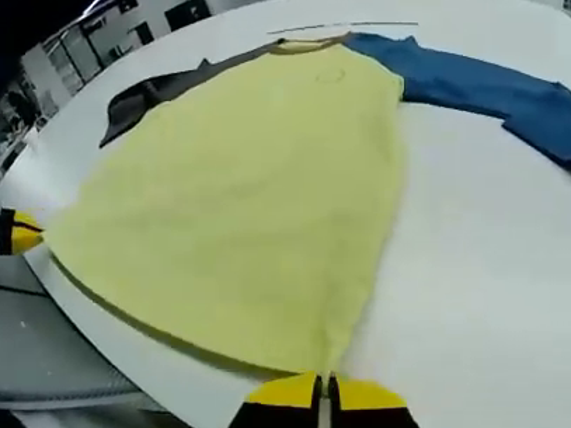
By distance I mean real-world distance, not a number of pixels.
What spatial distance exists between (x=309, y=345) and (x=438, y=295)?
2.60 inches

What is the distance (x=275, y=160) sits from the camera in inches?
8.74

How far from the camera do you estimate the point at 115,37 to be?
4405 mm

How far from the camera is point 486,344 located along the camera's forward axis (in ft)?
0.33

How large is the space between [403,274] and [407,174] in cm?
7.1

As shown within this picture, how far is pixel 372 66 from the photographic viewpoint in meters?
0.28

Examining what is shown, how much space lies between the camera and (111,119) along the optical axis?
44.5cm

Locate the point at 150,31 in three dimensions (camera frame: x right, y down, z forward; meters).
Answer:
(-1.514, -1.997, 2.545)

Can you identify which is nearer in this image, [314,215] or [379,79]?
[314,215]

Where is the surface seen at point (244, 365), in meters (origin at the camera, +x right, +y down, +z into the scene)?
(-0.022, 0.074, 0.132)

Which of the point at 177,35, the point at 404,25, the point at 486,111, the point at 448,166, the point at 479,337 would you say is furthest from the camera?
the point at 177,35

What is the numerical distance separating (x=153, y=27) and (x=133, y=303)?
3.37m

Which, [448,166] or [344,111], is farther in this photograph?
[344,111]

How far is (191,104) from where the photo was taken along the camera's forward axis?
1.189ft

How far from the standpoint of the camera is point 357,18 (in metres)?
0.46

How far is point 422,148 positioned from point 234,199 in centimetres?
13.8

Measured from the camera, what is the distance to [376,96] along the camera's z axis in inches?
9.43
